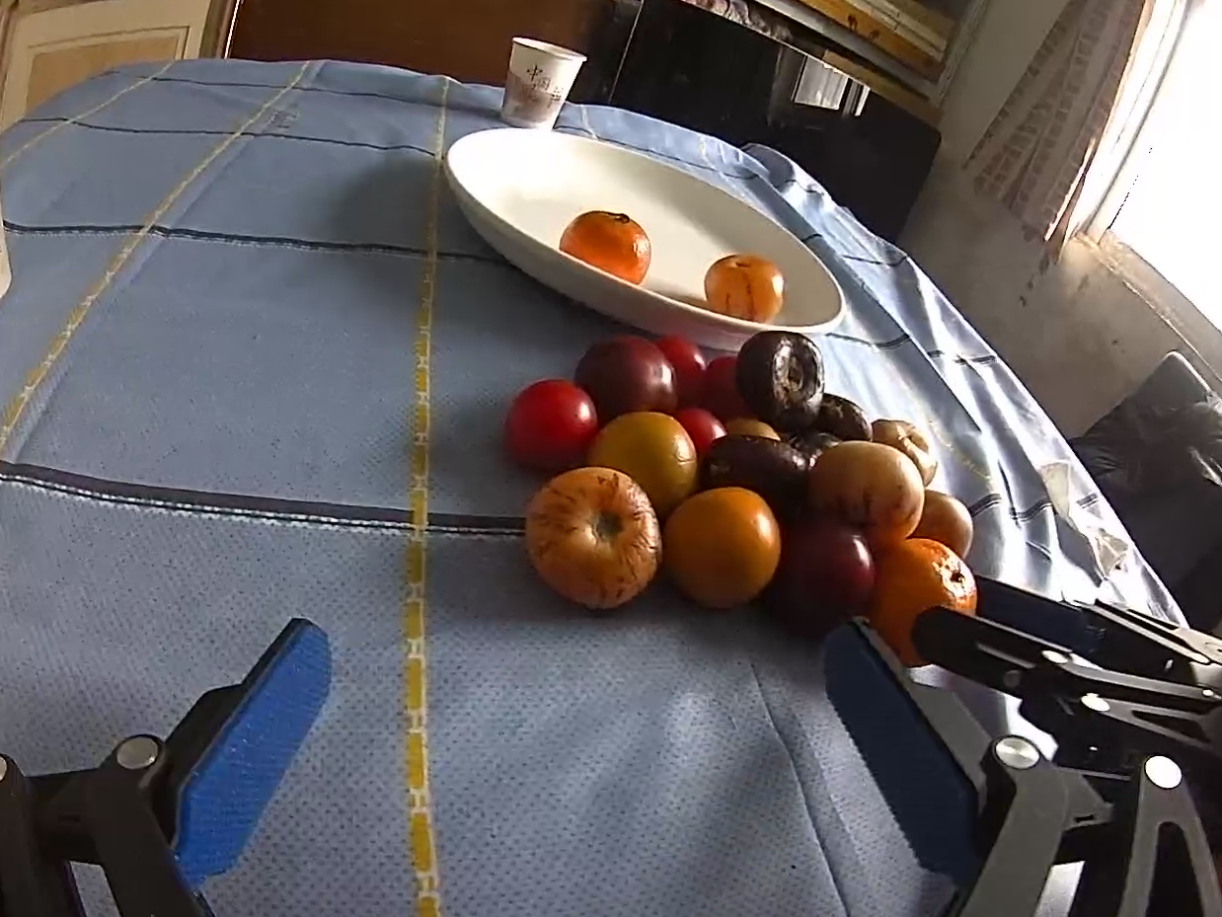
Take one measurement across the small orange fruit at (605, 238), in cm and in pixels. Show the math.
Actual size ≈ 4.2 cm
Edge pixels: (569, 222), (649, 258)
Size in the image = √((649 - 569)² + (258 - 222)²) = 88 px
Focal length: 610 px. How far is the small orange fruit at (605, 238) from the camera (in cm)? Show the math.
Distance from the camera = focal length × actual size / size in the image = 610 × 4.2 / 88 = 29.1 cm
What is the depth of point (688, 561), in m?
0.176
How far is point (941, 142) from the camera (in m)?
1.341
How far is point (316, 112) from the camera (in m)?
0.415
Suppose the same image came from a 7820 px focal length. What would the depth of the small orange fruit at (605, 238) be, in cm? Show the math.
Distance from the camera = focal length × actual size / size in the image = 7820 × 4.2 / 88 = 373.2 cm
